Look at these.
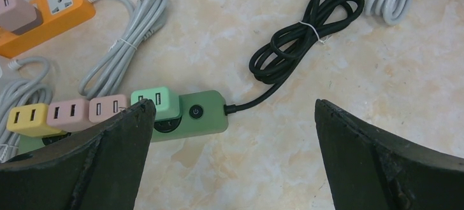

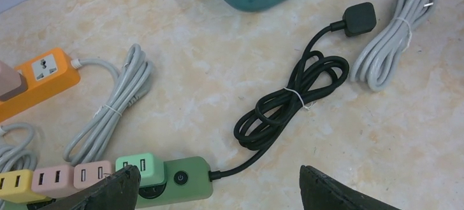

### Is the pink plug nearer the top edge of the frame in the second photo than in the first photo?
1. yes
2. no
2

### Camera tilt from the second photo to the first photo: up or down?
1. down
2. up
1

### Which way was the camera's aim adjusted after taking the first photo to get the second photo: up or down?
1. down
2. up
2

